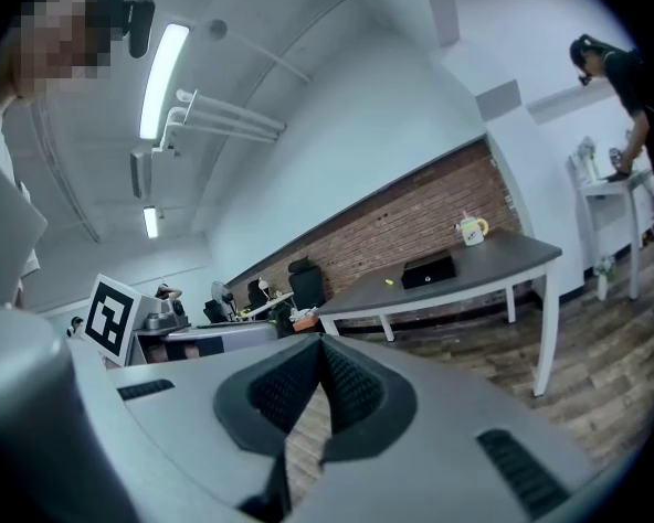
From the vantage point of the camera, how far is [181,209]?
2738 mm

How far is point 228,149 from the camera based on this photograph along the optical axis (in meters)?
1.95

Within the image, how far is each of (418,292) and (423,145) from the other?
115.1cm

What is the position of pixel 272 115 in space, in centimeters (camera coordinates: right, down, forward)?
(-69.9, -191.7, 167.6)

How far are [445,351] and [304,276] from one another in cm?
162.7

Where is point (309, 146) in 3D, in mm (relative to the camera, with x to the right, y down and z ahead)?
(-177, -1254, 1580)

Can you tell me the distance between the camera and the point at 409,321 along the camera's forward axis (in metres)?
1.56

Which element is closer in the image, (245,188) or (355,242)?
(355,242)

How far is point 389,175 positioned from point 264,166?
5.666 feet

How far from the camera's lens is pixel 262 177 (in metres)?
2.12

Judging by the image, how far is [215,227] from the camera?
347.8cm

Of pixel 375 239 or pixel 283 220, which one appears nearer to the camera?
pixel 375 239

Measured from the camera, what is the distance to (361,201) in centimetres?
147.3

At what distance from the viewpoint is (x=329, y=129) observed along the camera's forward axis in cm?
140.4

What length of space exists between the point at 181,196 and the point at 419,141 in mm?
3901

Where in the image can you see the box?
[429,270]

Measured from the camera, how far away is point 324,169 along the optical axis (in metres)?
1.56

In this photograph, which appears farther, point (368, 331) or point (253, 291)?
point (253, 291)
